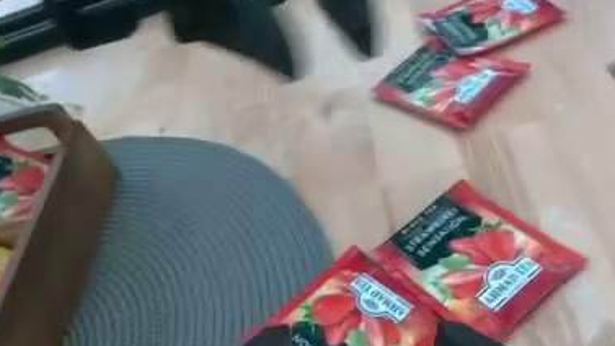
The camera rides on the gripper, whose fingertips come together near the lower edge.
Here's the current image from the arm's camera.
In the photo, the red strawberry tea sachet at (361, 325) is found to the right of the gripper.
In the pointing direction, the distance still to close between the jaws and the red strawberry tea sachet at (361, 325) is 11.8 centimeters.
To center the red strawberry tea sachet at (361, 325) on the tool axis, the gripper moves 1.3 centimeters to the right and 6.2 centimeters down.
